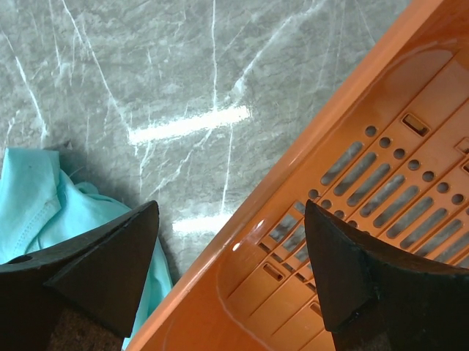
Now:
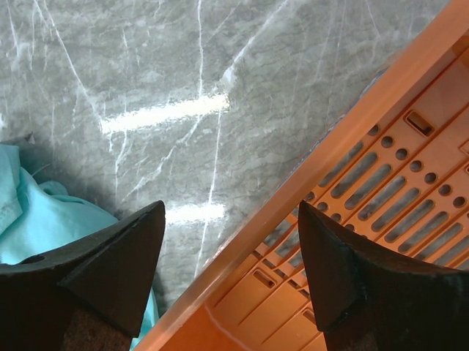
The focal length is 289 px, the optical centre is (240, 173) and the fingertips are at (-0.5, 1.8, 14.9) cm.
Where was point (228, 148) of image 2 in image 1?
[239, 151]
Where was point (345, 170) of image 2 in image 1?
[346, 169]
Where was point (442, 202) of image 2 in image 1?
[441, 199]
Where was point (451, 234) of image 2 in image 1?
[451, 230]
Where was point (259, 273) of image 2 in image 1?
[268, 266]
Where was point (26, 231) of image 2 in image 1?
[64, 224]
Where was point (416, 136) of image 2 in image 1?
[412, 136]
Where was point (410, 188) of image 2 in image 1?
[408, 186]
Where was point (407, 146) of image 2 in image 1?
[404, 146]
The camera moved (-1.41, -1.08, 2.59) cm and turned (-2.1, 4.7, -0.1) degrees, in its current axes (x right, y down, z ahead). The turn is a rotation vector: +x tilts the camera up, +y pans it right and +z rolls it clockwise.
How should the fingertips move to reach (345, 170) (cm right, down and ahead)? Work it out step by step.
In image 1: (346, 169)
Lens distortion: small
Corrected for the turn = (346, 169) rotated by (2.1, -4.7, 0.1) degrees = (320, 159)
Disparity in x = 320 - 345 = -25 px
Pixels from centre = 320 - 240 = 80 px
Depth = (focal length * move right - pixels from centre * move ahead) / disparity = (289 * (-1.41) - 80 * 2.59) / (-25) = (-407.49 - 207.2) / (-25) = -614.69 / (-25) = 24.6 cm
Right of the camera = (x - centre x) * depth / focal length = (345 - 240) * 24.6 / 289 = 8.9 cm
Down from the camera = (y - centre y) * depth / focal length = (170 - 173) * 24.6 / 289 = -0.3 cm
From the fingertips = (right, down, depth) - fingertips = (8.9, -0.3, 24.6) - (-0.5, 1.8, 14.9) = (9.4, -2.1, 9.7) cm
Between the fingers? no
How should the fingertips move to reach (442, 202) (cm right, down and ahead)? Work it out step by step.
In image 1: (441, 199)
Lens distortion: small
Corrected for the turn = (441, 199) rotated by (2.1, -4.7, 0.1) degrees = (407, 188)
Disparity in x = 407 - 442 = -35 px
Pixels from centre = 407 - 240 = 167 px
Depth = (focal length * move right - pixels from centre * move ahead) / disparity = (289 * (-1.41) - 167 * 2.59) / (-35) = (-407.49 - 432.53) / (-35) = -840.02 / (-35) = 24.0 cm
Right of the camera: about 17.1 cm
Down from the camera: about 2.4 cm
From the fingertips = (right, down, depth) - fingertips = (17.1, 2.4, 24.0) - (-0.5, 1.8, 14.9) = (17.6, 0.6, 9.1) cm
Between the fingers? no
